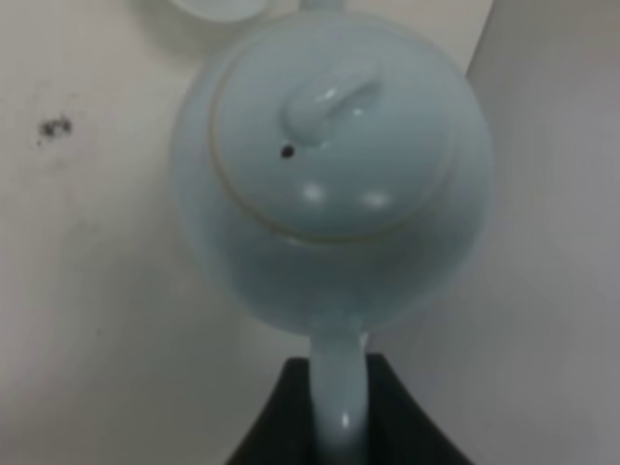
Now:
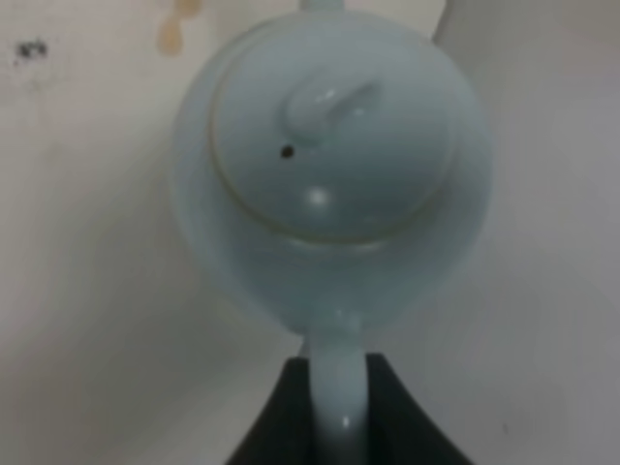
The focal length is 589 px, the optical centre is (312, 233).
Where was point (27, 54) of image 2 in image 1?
[51, 133]
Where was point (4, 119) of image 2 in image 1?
[28, 200]
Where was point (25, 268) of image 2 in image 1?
[54, 352]
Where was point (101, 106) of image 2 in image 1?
[127, 177]
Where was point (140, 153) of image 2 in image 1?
[169, 222]
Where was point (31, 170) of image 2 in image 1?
[57, 249]
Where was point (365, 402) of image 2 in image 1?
on the gripper
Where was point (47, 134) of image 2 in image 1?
[73, 211]
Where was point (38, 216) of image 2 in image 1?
[65, 296]
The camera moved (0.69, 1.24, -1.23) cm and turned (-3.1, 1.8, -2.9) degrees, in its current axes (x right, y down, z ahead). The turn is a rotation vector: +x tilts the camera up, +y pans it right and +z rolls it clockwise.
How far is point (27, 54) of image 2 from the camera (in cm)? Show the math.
In image 1: (51, 133)
Lens distortion: small
Corrected for the turn = (51, 133) rotated by (3.1, -1.8, 2.9) degrees = (32, 84)
Parallax in y = 84 - 54 = 30 px
Pixels from centre = 84 - 233 = -149 px
Depth = (focal length × move down - pixels from centre × move ahead) / parallax = (589 × 1.24 - (-149) × (-1.23)) / 30 = (730.36 - 183.27) / 30 = 547.09 / 30 = 18.2 cm
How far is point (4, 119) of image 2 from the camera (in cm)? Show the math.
In image 1: (28, 200)
Lens distortion: small
Corrected for the turn = (28, 200) rotated by (3.1, -1.8, 2.9) degrees = (6, 152)
Parallax in y = 152 - 119 = 33 px
Pixels from centre = 152 - 233 = -81 px
Depth = (focal length × move down - pixels from centre × move ahead) / parallax = (589 × 1.24 - (-81) × (-1.23)) / 33 = (730.36 - 99.63) / 33 = 630.73 / 33 = 19.1 cm
